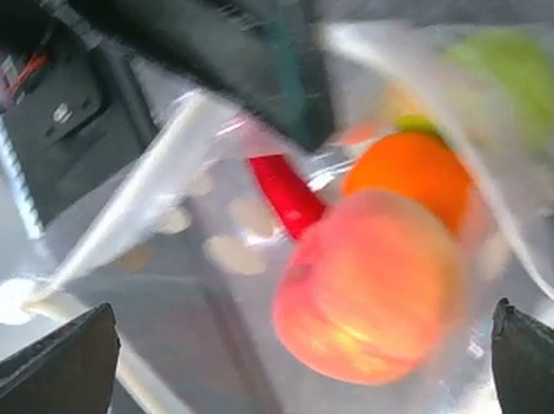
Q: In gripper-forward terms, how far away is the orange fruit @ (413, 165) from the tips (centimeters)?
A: 13.9 centimeters ahead.
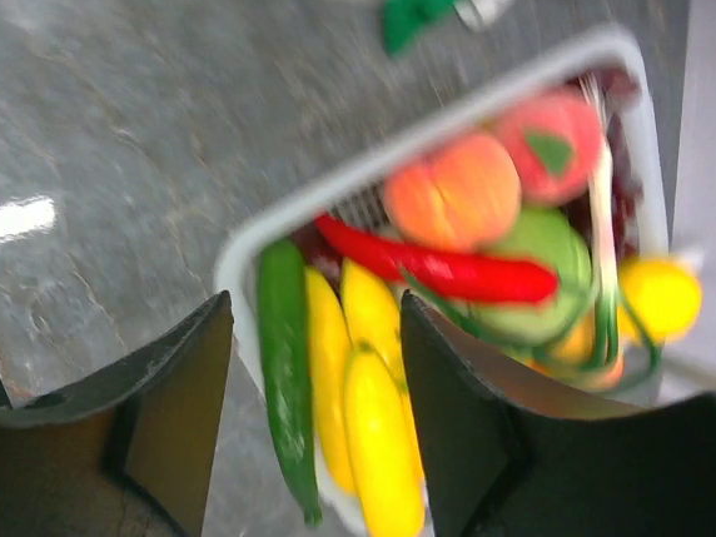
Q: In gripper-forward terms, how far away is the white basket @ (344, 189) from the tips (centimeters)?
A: 12.3 centimeters ahead.
